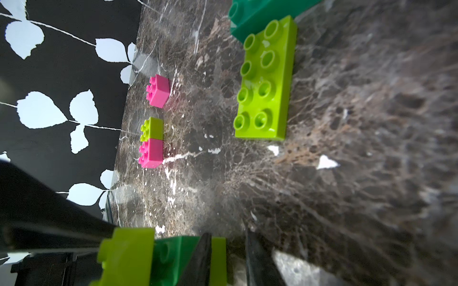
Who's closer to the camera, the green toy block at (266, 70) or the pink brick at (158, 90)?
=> the green toy block
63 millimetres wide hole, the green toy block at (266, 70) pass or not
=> yes
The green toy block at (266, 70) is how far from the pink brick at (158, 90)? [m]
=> 0.186 metres
